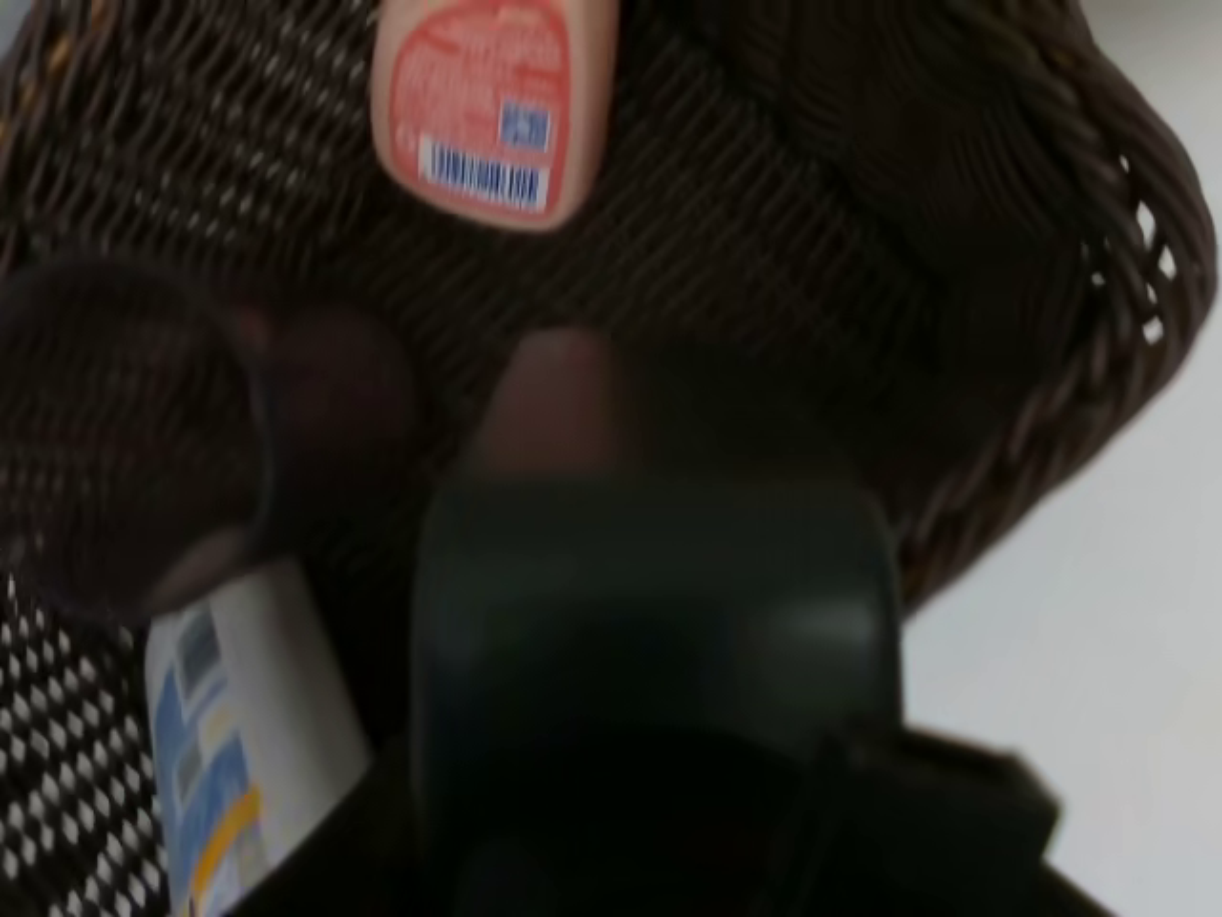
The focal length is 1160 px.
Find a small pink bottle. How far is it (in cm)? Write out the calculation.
Position in the image: (493, 106)
Edges: (371, 116), (608, 116)
Size in pixels = 608 - 371 = 237 px
True size: about 5.4 cm
Distance = focal length * true size / size in pixels = 1160 * 5.4 / 237 = 26.4 cm
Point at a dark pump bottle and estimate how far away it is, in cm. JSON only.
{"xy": [144, 440], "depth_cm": 32.4}
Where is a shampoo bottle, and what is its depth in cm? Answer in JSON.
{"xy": [239, 747], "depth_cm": 25.0}
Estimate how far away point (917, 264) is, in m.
0.282
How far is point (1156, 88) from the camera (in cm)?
27.4
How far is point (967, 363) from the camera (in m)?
0.263
